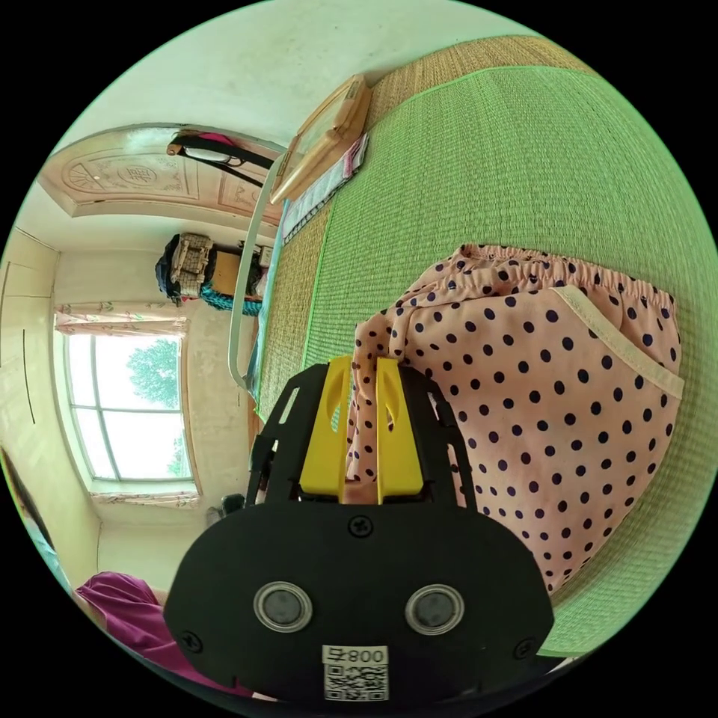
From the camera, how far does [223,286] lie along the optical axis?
5.407 ft

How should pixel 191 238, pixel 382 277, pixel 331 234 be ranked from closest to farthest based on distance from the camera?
pixel 382 277, pixel 331 234, pixel 191 238

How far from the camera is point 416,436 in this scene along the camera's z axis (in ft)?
0.248

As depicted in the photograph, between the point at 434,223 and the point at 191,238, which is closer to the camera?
the point at 434,223

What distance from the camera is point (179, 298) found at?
1.561 metres

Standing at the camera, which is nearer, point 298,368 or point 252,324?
point 298,368

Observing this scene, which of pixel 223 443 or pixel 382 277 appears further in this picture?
pixel 223 443

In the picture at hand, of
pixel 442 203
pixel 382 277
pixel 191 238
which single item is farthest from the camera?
pixel 191 238

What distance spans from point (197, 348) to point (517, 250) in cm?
291.3

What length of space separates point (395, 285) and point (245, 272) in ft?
2.065

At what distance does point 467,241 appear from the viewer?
165 mm

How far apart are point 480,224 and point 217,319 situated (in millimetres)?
2788

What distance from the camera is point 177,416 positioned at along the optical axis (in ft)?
7.199

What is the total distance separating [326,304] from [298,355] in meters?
0.136

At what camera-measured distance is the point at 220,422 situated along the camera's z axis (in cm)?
247.0

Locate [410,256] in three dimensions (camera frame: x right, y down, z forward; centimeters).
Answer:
(5.8, -12.5, 21.8)

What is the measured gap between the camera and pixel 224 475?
8.498ft

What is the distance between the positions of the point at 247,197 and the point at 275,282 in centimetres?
103.6

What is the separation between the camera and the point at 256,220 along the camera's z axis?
0.578m

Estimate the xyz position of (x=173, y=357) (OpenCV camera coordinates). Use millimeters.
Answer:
(-2360, -88, 2020)

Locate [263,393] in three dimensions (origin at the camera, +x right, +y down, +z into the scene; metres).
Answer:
(-0.294, 0.088, 0.595)

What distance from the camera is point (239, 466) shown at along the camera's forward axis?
2.723 m

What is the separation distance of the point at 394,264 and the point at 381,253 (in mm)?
34
